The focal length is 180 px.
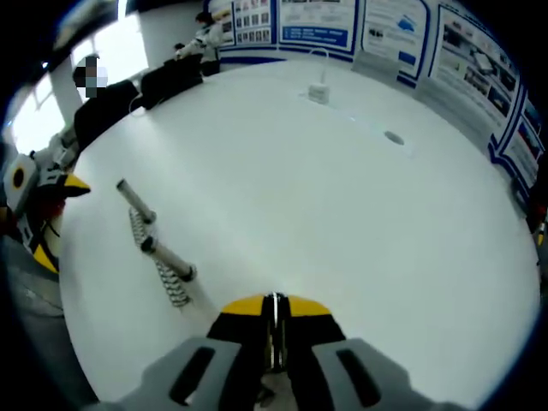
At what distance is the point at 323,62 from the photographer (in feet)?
5.343

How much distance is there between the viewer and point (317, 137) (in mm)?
234

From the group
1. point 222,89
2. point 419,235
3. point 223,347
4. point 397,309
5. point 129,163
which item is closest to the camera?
point 223,347

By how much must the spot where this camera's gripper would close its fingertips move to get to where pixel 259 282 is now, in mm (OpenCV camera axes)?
(-17, -8, 2)

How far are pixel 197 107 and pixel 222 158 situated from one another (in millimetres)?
229

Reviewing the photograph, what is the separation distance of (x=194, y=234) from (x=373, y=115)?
390 millimetres

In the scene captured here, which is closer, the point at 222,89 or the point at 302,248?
the point at 302,248

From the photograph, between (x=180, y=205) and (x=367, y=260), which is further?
(x=180, y=205)

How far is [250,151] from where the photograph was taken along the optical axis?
215mm

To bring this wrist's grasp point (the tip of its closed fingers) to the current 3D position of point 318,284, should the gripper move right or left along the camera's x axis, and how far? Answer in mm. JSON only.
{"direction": "right", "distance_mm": 27}

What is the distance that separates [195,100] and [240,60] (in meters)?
3.494

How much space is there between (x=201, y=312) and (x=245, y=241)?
0.228 feet

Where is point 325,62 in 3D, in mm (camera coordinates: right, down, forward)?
(608, -1853, 1604)

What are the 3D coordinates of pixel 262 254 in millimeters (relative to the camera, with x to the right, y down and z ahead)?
(-12, 34, 141)

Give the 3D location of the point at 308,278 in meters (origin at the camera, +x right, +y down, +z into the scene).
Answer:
(0.024, 0.051, 0.129)

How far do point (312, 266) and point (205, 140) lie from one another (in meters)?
0.222

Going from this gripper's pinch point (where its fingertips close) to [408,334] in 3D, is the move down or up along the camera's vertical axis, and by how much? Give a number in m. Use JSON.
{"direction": "down", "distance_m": 0.041}

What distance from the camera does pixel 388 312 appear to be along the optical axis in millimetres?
108

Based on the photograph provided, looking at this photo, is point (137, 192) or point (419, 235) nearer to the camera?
point (419, 235)

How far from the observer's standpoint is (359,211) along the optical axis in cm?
16.4

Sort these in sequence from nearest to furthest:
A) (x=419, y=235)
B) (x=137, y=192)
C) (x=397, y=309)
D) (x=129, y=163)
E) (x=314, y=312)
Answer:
(x=314, y=312), (x=397, y=309), (x=419, y=235), (x=137, y=192), (x=129, y=163)

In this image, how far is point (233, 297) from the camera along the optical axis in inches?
4.77

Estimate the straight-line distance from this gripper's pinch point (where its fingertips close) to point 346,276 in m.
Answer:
0.052

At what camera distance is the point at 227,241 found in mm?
147

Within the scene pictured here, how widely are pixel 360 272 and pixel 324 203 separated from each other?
2.89 inches

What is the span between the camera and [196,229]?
153 mm

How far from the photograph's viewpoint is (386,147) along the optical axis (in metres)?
0.230
